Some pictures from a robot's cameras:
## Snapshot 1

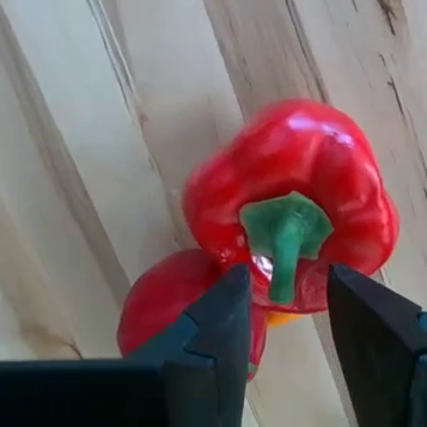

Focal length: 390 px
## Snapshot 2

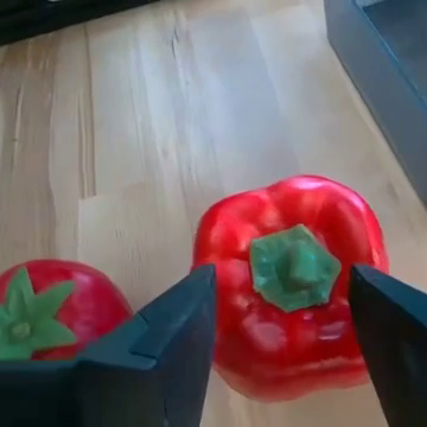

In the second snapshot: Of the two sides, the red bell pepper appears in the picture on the right.
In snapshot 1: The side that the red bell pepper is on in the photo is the right.
